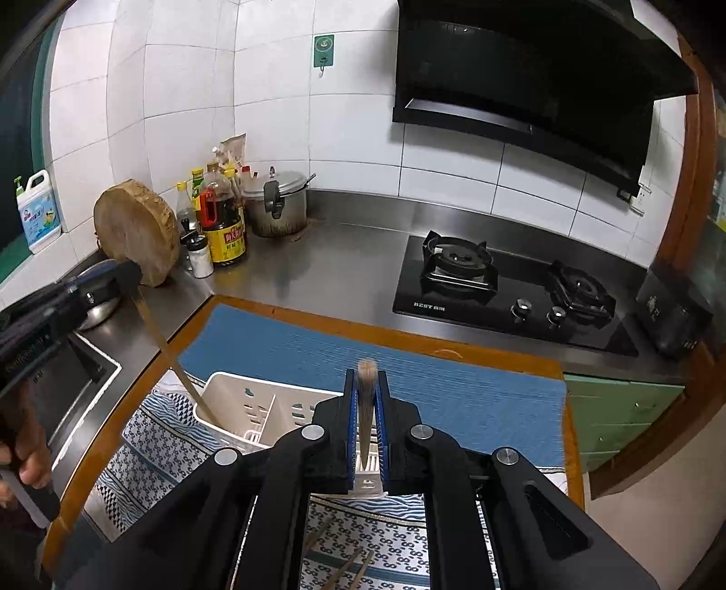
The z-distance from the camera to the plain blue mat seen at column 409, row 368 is 42.9 cm.
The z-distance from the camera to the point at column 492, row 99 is 56.8 cm.
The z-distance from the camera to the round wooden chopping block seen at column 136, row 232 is 52.1 cm.
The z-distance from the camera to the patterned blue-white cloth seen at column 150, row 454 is 27.9 cm.
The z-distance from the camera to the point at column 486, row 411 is 36.8 cm.
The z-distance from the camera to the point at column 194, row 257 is 64.0 cm.
